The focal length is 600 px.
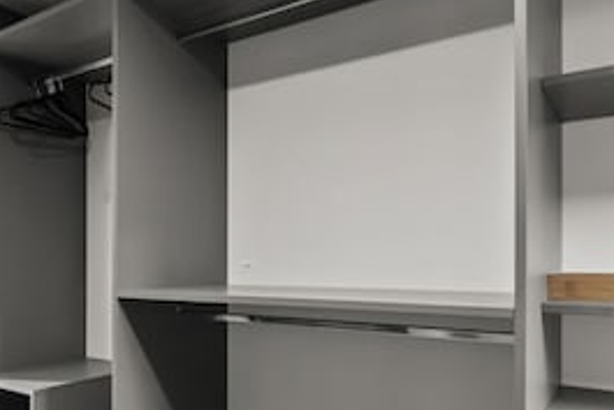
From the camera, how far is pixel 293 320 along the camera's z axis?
1.90m

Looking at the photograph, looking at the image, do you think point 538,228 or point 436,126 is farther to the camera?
point 436,126

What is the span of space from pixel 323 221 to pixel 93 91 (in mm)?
1393

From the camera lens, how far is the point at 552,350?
1431 mm

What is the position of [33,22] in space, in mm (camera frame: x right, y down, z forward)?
(-1028, -668, 2272)

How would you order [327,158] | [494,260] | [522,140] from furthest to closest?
[327,158] > [494,260] > [522,140]

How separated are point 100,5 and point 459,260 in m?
1.47

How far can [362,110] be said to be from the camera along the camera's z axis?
206cm

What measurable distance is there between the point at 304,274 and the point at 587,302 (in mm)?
1020

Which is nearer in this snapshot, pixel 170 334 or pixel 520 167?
pixel 520 167

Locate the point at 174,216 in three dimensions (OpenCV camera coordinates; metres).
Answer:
(-0.47, 0.05, 2.10)

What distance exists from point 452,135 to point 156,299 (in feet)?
3.39

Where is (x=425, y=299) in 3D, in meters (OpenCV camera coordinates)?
(0.28, 0.24, 1.45)

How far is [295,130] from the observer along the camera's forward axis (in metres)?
2.19

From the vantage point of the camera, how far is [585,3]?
170 cm

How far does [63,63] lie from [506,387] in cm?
223

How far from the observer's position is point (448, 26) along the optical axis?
193cm

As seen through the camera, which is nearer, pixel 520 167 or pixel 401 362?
pixel 520 167

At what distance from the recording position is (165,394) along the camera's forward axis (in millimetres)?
1994

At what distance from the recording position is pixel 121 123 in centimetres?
193

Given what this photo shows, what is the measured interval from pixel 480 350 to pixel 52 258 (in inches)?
75.5

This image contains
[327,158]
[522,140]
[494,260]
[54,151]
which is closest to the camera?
[522,140]

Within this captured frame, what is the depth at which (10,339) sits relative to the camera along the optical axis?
8.08 ft
